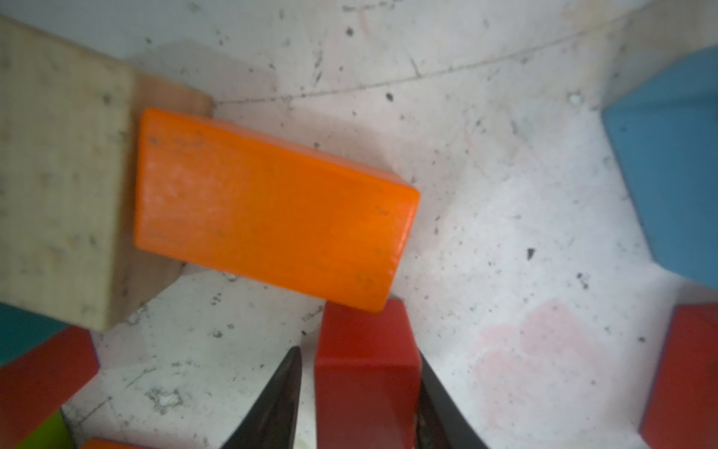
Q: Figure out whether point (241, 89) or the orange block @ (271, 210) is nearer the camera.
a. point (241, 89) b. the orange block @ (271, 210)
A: b
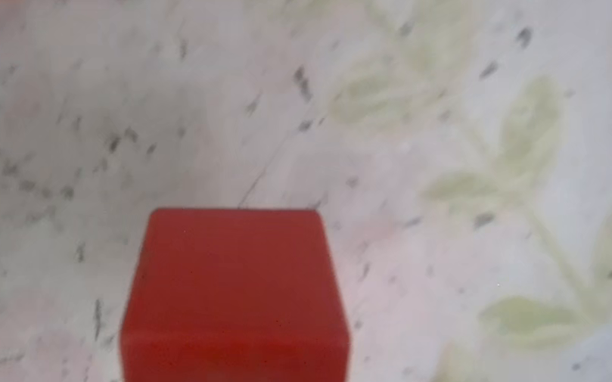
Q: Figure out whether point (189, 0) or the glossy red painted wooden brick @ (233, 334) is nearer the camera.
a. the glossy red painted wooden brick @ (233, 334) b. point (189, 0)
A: a
